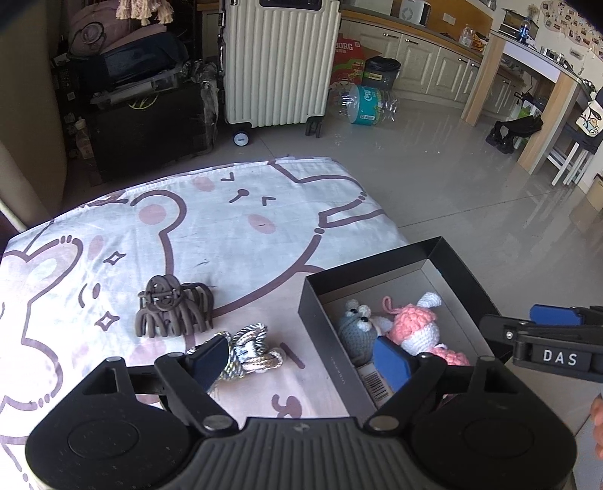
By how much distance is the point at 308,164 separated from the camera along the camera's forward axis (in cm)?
49.3

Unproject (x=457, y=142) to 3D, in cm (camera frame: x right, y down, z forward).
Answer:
(79.1, -67.1, 114.2)

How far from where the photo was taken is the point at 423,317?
0.876 ft

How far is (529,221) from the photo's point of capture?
850mm

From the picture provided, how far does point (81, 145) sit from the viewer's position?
548 mm

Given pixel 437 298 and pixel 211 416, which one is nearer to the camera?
pixel 211 416

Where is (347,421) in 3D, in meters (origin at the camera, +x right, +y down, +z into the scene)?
(0.011, 0.035, 0.061)

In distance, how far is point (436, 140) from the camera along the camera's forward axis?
109.5cm

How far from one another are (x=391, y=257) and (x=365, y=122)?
942 millimetres

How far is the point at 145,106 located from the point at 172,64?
0.180 m

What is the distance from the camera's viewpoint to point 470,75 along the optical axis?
1.374 m

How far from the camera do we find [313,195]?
446 millimetres

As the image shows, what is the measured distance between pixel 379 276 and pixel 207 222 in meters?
0.249

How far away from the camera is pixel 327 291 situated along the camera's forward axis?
0.991 feet

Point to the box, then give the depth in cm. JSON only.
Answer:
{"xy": [377, 264], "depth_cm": 30.6}

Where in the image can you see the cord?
[249,349]

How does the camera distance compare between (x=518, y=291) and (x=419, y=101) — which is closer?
(x=518, y=291)

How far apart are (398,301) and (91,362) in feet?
1.246

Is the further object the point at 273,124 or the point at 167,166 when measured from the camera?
the point at 273,124
